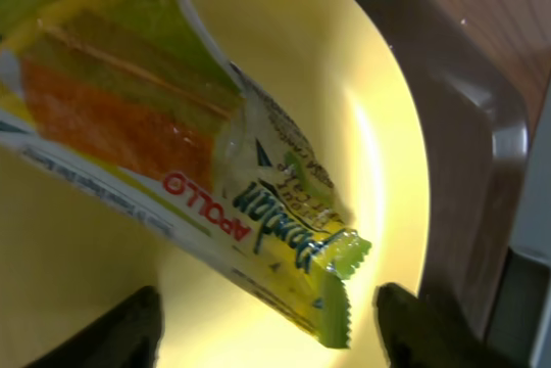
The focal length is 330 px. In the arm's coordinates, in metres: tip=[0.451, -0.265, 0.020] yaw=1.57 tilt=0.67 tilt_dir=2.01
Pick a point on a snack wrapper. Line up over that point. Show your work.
Snack wrapper: at (96, 83)
Going straight down, the gripper lands at: (225, 274)
Offset right in the picture ~ -0.037 m
Offset up in the picture ~ 0.059 m
Picture right, in the arm's axes = (cos(yaw), sin(yaw)) = (cos(1.57), sin(1.57)) = (0.001, 1.000)
Picture up, in the arm's axes = (-sin(yaw), cos(yaw)) = (-1.000, 0.001)
Move = offset right * picture right + offset up * picture up = -0.037 * (0.001, 1.000) + 0.059 * (-1.000, 0.001) = (-0.059, -0.037) m
Target = tip + move = (0.451, -0.265) + (-0.059, -0.037) = (0.392, -0.302) m
Distance to move = sqrt((-0.059)**2 + (-0.037)**2) = 0.070 m
Lined up before moving (within 0.02 m)? 0.070 >= 0.02, so no
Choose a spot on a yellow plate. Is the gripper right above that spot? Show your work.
Yellow plate: at (44, 257)
Going straight down, the gripper lands at: (225, 274)
Offset right in the picture ~ -0.050 m
Offset up in the picture ~ 0.017 m
Picture right, in the arm's axes = (cos(yaw), sin(yaw)) = (cos(1.57), sin(1.57)) = (0.001, 1.000)
Picture up, in the arm's axes = (-sin(yaw), cos(yaw)) = (-1.000, 0.001)
Move = offset right * picture right + offset up * picture up = -0.050 * (0.001, 1.000) + 0.017 * (-1.000, 0.001) = (-0.017, -0.050) m
Target = tip + move = (0.451, -0.265) + (-0.017, -0.050) = (0.434, -0.315) m
Distance to move = sqrt((-0.017)**2 + (-0.050)**2) = 0.053 m
Lined up (within 0.02 m)? 0.053 >= 0.02, so no
